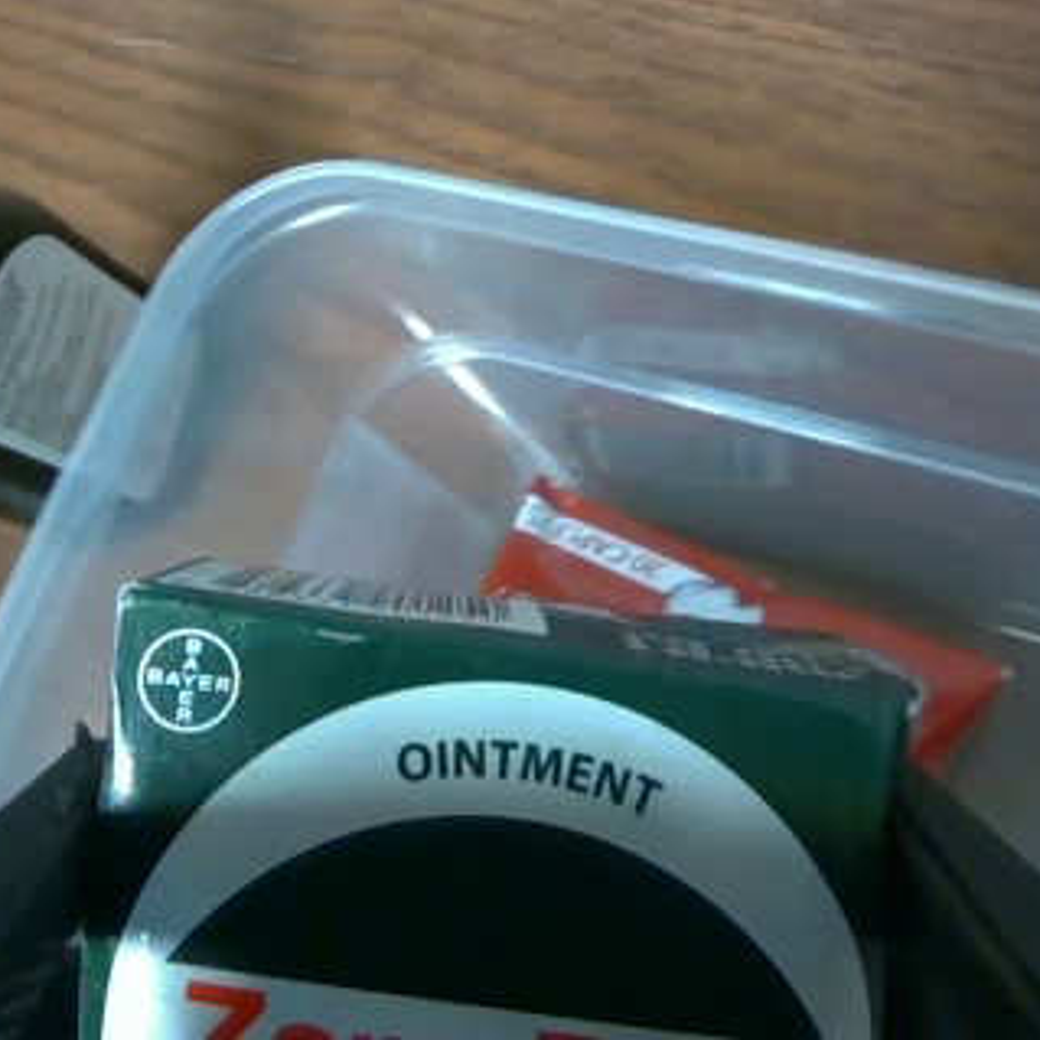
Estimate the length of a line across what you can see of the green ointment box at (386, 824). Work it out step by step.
Actual size ≈ 5.7 cm
Opposite edges: (104, 793), (878, 879)
Size in pixels = √((878 - 104)² + (879 - 793)²) = 779 px
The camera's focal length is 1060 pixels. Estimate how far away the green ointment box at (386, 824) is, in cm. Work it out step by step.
Depth = focal length × actual size / size in pixels = 1060 × 5.7 / 779 = 7.8 cm
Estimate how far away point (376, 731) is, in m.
0.077
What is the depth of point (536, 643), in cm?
7.8
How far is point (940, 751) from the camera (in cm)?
13.4
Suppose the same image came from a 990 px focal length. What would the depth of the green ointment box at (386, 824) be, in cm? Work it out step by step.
Depth = focal length × actual size / size in pixels = 990 × 5.7 / 779 = 7.2 cm
